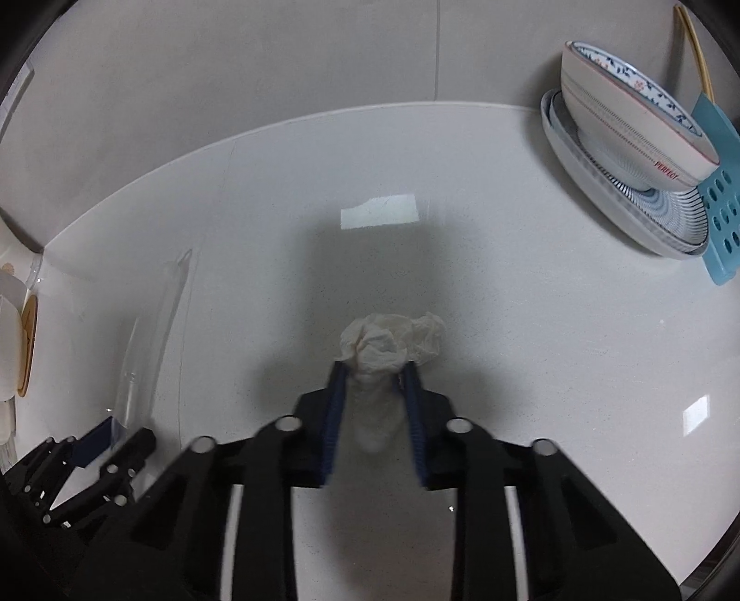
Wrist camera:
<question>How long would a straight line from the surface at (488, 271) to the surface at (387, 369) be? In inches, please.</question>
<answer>Just about 3.1 inches.</answer>
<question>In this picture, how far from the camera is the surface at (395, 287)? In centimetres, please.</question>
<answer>Its depth is about 15.1 centimetres.</answer>
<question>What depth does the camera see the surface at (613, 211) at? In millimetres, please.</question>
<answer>Roughly 130 millimetres from the viewpoint.</answer>
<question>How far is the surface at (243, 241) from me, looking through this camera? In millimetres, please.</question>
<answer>That's 172 millimetres.</answer>
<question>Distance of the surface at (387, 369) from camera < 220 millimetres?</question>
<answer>yes</answer>
